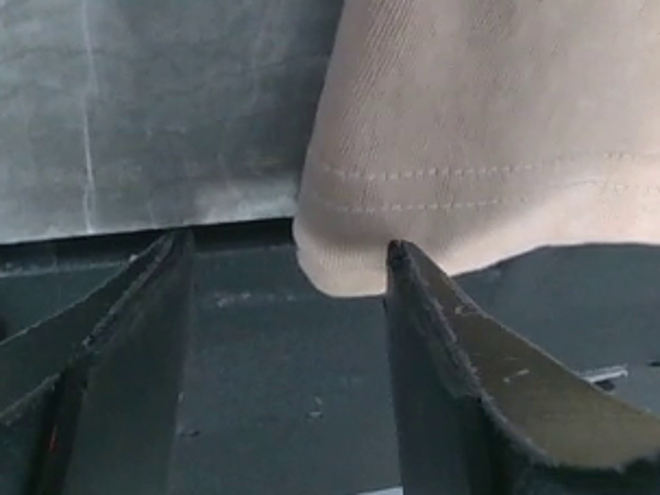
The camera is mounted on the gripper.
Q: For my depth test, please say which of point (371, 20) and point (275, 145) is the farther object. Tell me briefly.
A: point (275, 145)
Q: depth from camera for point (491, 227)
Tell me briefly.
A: Approximately 15.8cm.
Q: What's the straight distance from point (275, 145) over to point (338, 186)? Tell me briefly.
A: It's about 1.4cm.
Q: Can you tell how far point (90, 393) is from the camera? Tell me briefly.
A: Roughly 8.7cm from the viewpoint.
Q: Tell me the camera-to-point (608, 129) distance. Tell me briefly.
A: About 15.3cm.
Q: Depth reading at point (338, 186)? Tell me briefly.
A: 14.3cm or so.
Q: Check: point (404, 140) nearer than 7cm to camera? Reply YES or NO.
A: NO
